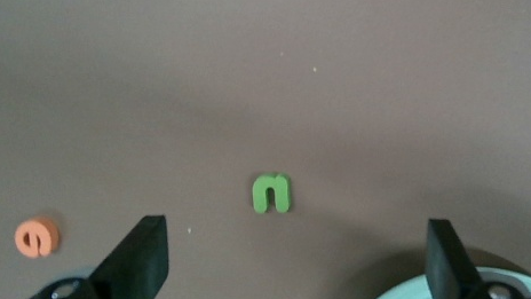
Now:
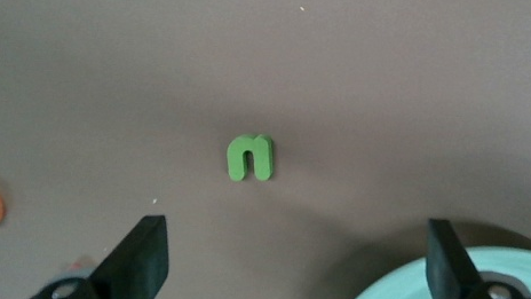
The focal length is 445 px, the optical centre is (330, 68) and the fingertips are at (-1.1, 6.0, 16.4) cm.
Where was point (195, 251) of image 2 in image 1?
[223, 274]
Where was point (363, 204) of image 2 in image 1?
[369, 230]
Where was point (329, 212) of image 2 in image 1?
[339, 238]
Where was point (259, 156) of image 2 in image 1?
[279, 192]
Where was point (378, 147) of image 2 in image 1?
[381, 180]
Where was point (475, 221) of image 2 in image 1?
[470, 245]
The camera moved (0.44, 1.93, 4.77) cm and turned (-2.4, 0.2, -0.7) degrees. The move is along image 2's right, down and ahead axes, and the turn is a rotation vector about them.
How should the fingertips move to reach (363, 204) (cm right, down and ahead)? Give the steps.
In image 1: (369, 230)
Lens distortion: small
Corrected for the turn = (369, 230) rotated by (2.4, -0.2, 0.7) degrees = (365, 210)
Disparity in y = 210 - 204 = 6 px, too small to triangulate
Estimated depth: about 24.8 cm
Right of the camera = (x - centre x) * depth / focal length = (363 - 330) * 24.8 / 445 = 1.8 cm
Down from the camera = (y - centre y) * depth / focal length = (204 - 68) * 24.8 / 445 = 7.6 cm
From the fingertips = (right, down, depth) - fingertips = (1.8, 7.6, 24.8) - (-1.1, 6.0, 16.4) = (2.9, 1.6, 8.4) cm
Would closing now pinch that exact spot? no
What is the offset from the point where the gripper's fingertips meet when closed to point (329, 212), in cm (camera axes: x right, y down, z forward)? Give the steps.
In image 1: (339, 238)
Lens distortion: small
Corrected for the turn = (339, 238) rotated by (2.4, -0.2, 0.7) degrees = (335, 217)
Disparity in x = 335 - 329 = 6 px, too small to triangulate
Estimated depth: about 25.0 cm
Right of the camera = (x - centre x) * depth / focal length = (329 - 330) * 25.0 / 445 = -0.1 cm
Down from the camera = (y - centre y) * depth / focal length = (212 - 68) * 25.0 / 445 = 8.1 cm
From the fingertips = (right, down, depth) - fingertips = (-0.1, 8.1, 25.0) - (-1.1, 6.0, 16.4) = (1.0, 2.1, 8.6) cm
Would closing now pinch that exact spot? no
